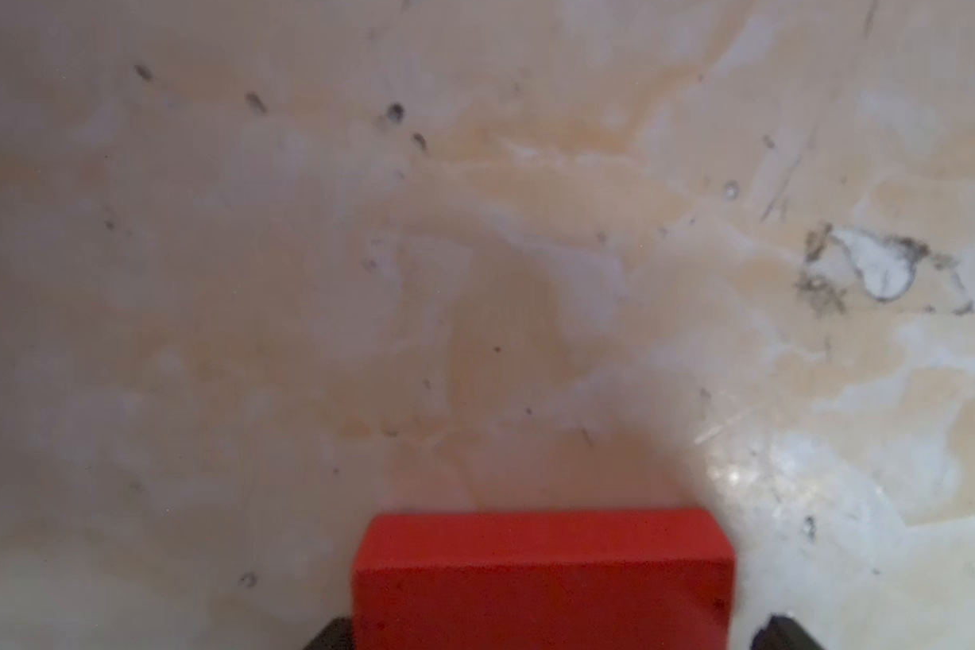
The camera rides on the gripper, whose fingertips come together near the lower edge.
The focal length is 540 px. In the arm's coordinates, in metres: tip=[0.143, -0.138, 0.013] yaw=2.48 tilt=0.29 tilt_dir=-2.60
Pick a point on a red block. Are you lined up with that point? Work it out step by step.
Red block: pixel (541, 585)
Going straight down, the gripper lands at: (558, 648)
Error right in the image ~ -0.004 m
Error up in the image ~ 0.018 m
Image right, in the arm's axes = (cos(yaw), sin(yaw)) = (cos(2.48), sin(2.48)) = (-0.789, 0.614)
Image up, in the arm's axes = (-sin(yaw), cos(yaw)) = (-0.614, -0.789)
Move = error right * image right + error up * image up = -0.004 * (-0.789, 0.614) + 0.018 * (-0.614, -0.789) = (-0.008, -0.017) m
New position = tip + move = (0.143, -0.138) + (-0.008, -0.017) = (0.135, -0.155) m
Distance to move = sqrt((-0.008)**2 + (-0.017)**2) = 0.019 m
Lined up (within 0.02 m)? 0.019 < 0.02, so yes
